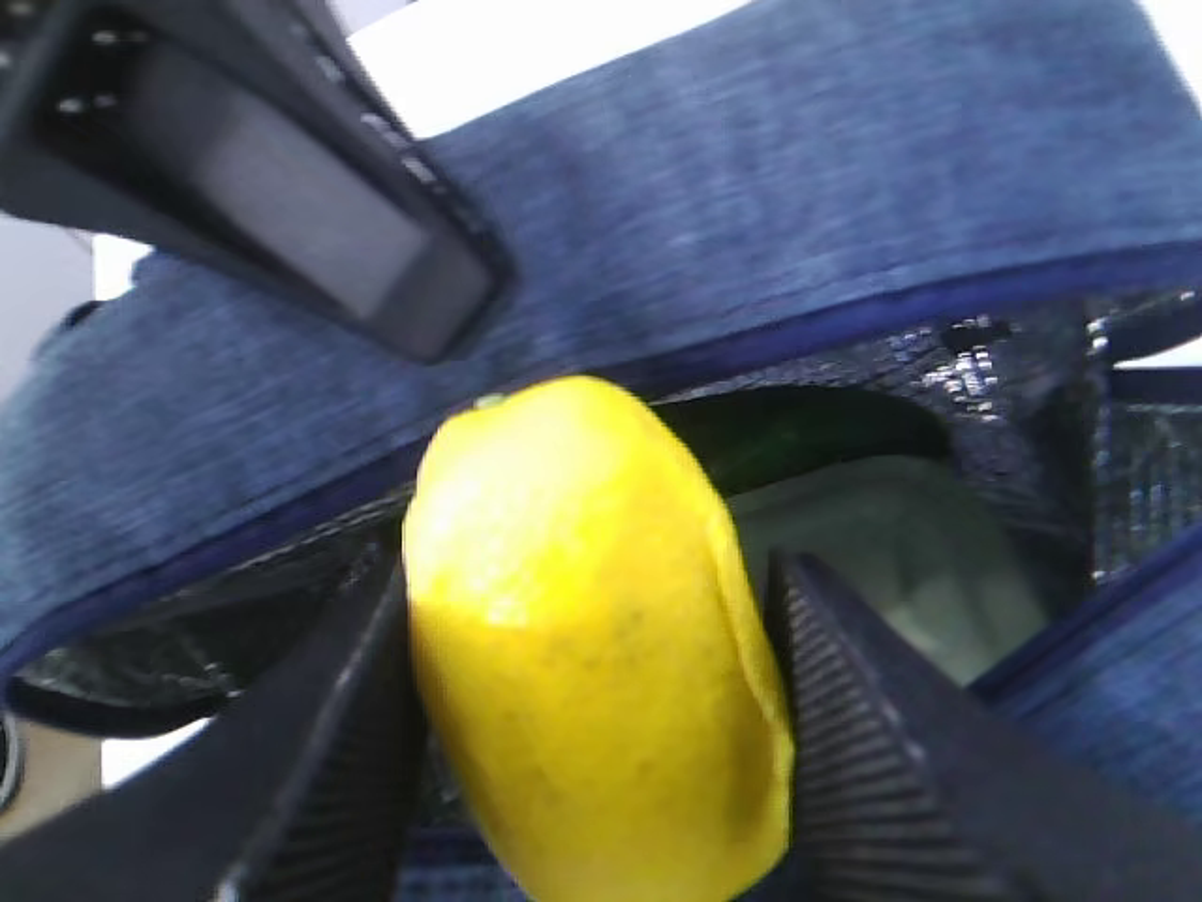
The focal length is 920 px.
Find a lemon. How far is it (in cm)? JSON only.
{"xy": [594, 666], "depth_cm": 9.6}
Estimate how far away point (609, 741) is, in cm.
9.8
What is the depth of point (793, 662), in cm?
10.5
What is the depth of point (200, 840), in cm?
6.2
